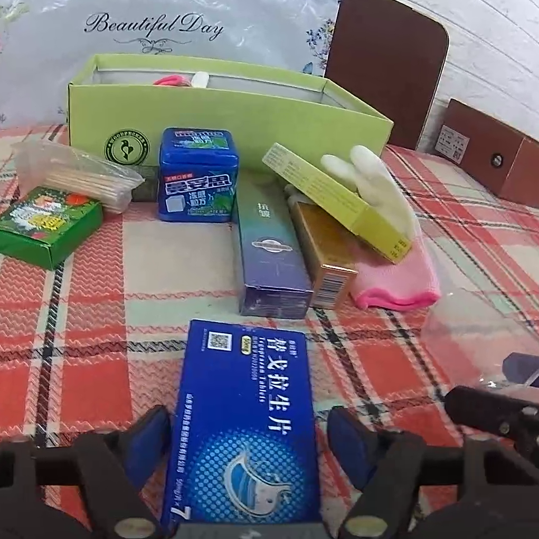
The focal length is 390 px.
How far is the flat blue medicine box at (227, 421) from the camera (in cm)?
14.4
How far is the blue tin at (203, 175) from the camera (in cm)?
26.7
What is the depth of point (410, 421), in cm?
18.1
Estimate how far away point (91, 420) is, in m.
0.152
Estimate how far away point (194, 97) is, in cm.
25.7
